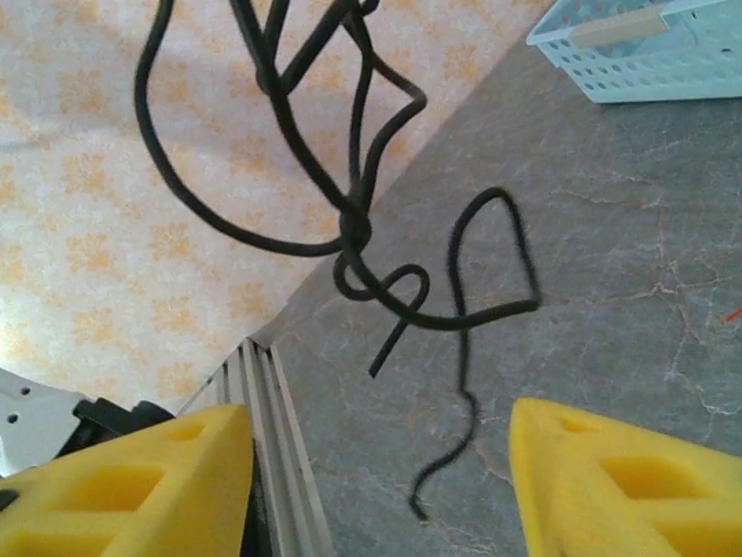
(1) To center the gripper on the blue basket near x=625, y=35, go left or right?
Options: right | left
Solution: right
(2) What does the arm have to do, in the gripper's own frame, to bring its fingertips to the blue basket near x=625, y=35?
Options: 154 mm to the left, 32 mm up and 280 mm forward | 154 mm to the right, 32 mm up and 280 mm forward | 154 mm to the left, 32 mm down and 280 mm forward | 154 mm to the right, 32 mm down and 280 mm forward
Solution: 154 mm to the right, 32 mm up and 280 mm forward
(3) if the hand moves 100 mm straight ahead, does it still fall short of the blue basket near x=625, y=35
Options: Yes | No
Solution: Yes
